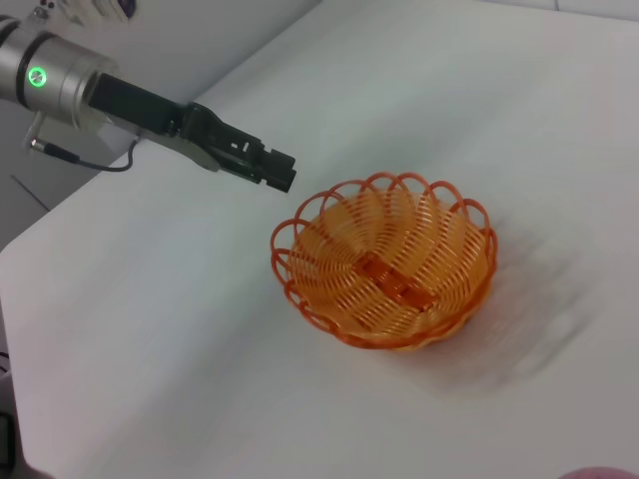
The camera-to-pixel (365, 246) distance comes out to 17.0 inches.
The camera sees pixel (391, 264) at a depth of 16.3 inches.
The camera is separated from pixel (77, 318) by 22.4 inches.
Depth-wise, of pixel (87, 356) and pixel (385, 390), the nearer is pixel (385, 390).
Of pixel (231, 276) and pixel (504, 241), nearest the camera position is pixel (504, 241).
